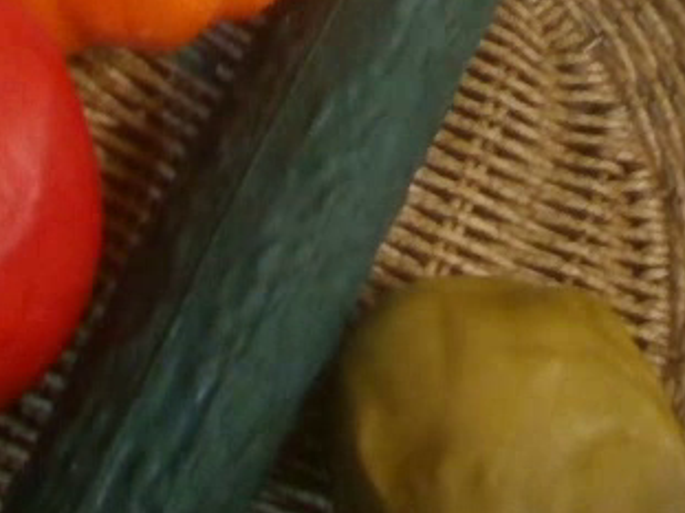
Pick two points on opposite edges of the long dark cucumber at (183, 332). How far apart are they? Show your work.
True size ≈ 3.6 cm
Edges: (111, 291), (302, 400)
Size in pixels = √((302 - 111)² + (400 - 291)²) = 220 px
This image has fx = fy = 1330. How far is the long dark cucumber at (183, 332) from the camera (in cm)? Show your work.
Depth = focal length · true size / size in pixels = 1330 · 3.6 / 220 = 21.8 cm
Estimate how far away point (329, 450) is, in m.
0.224
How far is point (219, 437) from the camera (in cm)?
20.5
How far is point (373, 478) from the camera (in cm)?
21.2
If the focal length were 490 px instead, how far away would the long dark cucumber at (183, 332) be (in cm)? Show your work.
Depth = focal length · true size / size in pixels = 490 · 3.6 / 220 = 8.0 cm
